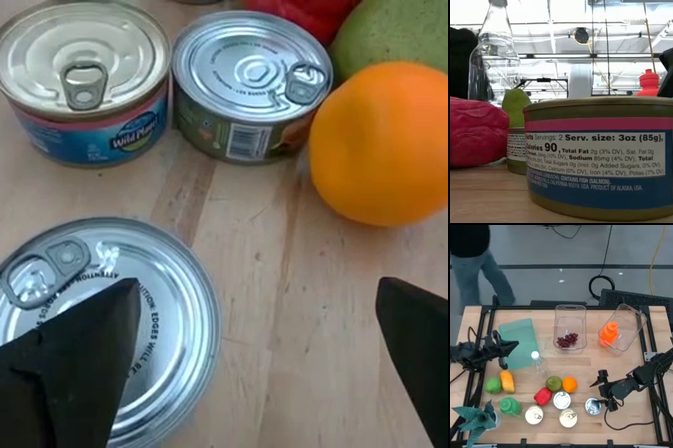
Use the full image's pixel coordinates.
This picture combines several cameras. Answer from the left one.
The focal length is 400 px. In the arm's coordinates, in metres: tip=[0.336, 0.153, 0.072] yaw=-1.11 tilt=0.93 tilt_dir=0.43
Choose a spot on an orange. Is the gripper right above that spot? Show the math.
Orange: at (395, 142)
Where the gripper would land: (236, 365)
Error right in the picture: about 0.061 m
Error up in the picture: about 0.074 m
Picture right, in the arm's axes = (cos(yaw), sin(yaw)) = (cos(-1.11), sin(-1.11)) = (0.445, -0.896)
Picture up, in the arm's axes = (-sin(yaw), cos(yaw)) = (0.896, 0.445)
Move = error right * picture right + error up * picture up = 0.061 * (0.445, -0.896) + 0.074 * (0.896, 0.445) = (0.093, -0.022) m
Goal = tip + move = (0.336, 0.153) + (0.093, -0.022) = (0.429, 0.131) m
Distance to move = sqrt(0.093^2 + (-0.022)^2) = 0.096 m
Lined up (within 0.02 m)? 0.096 >= 0.02, so no
